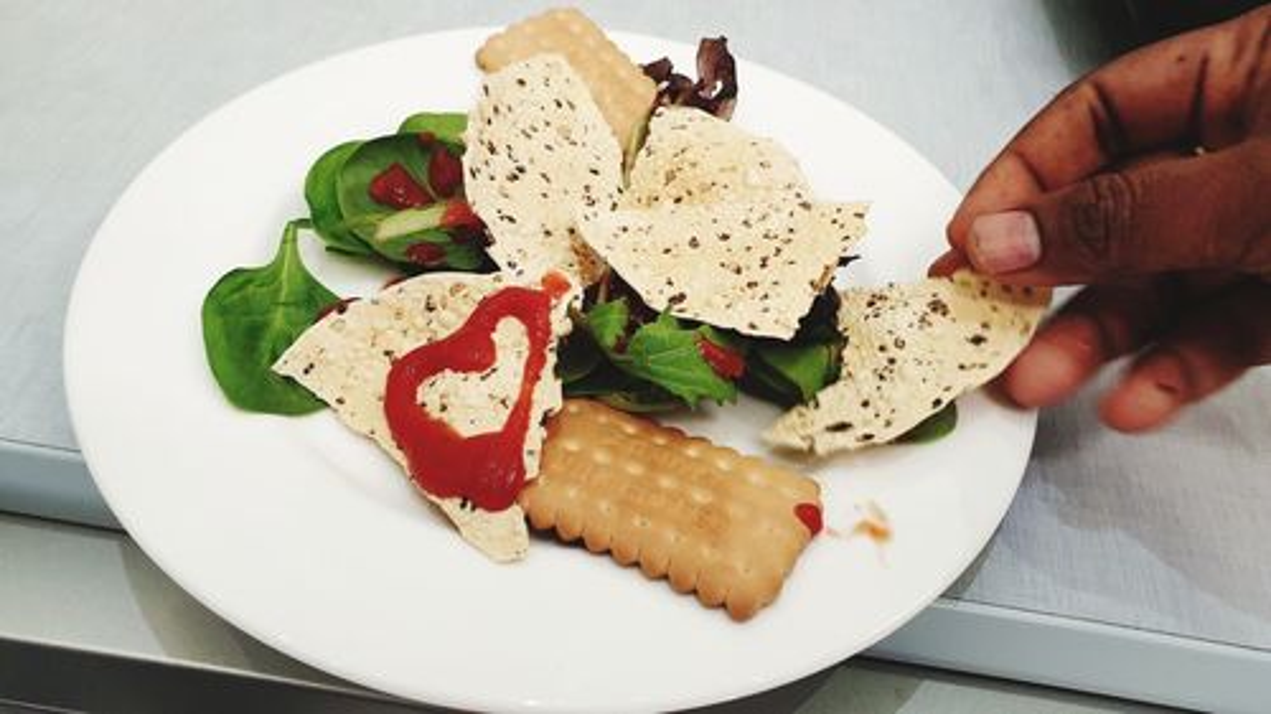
I'd like the distance from the camera to the heart-shaped ketchup drizzle. (Unit: mm)
Answer: About 428 mm
Could you estimate how far point (804, 372) is from the camera, in mm?
Answer: About 454 mm
Under 700 mm from the camera, point (738, 517)? (yes/no)
Answer: Yes
i need the depth for point (6, 377)
(Unit: mm)
Answer: About 468 mm
